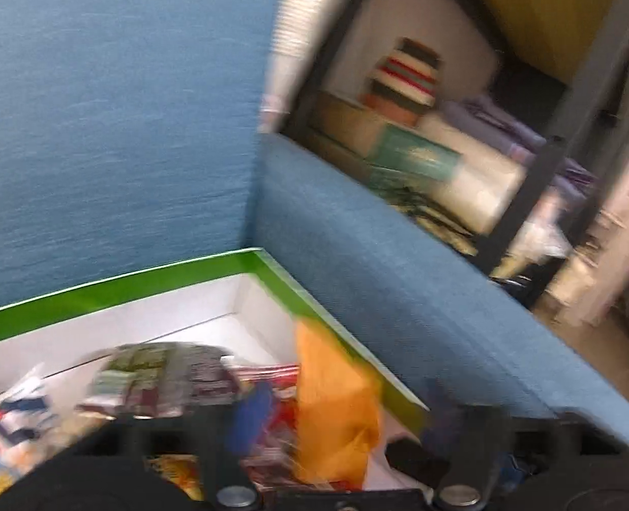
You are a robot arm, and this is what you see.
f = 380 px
The scene depth at the snack packets located at (154,379) is 16.5 centimeters.
The scene depth at point (171,352) is 19.3 centimeters.
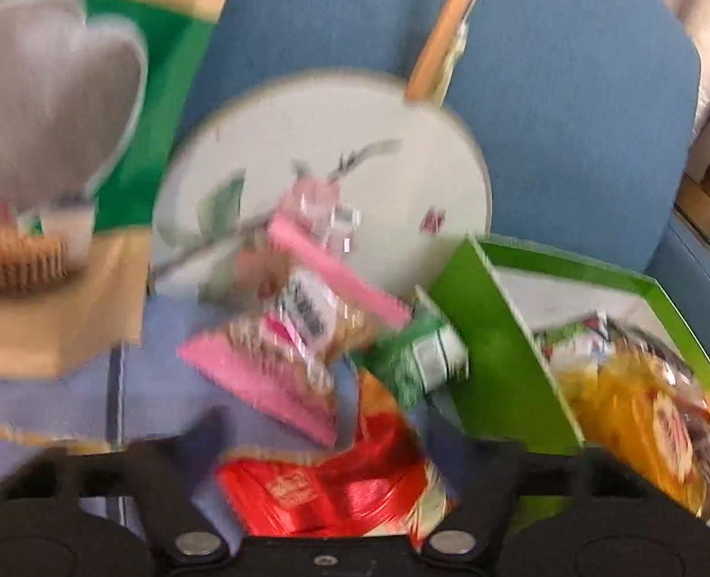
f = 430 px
The scene depth at the green box located at (499,358) is 20.4 centimeters.
The scene depth at the small green packet located at (415,361) is 21.0 centimeters.
